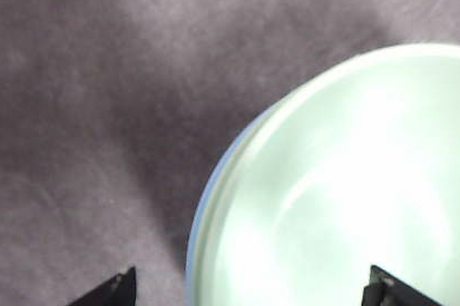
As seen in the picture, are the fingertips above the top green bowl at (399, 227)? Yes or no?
no
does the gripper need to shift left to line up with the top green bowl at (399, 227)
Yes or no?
no
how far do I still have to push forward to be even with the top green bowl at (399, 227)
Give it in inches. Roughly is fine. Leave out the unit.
3
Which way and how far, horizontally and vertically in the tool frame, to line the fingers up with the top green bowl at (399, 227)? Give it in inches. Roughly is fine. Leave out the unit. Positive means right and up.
3, -1
